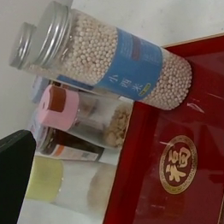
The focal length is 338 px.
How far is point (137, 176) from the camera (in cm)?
36.1
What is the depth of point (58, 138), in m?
0.41
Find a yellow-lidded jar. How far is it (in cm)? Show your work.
Pixel: (47, 178)
Opposite edges: (64, 206), (75, 160)
Size in the image = sqrt((75 - 64)^2 + (206 - 160)^2) = 47 px
True size ≈ 5.1 cm
Distance from the camera = focal length * true size / size in the image = 338 * 5.1 / 47 = 36.7 cm
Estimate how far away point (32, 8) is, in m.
0.88
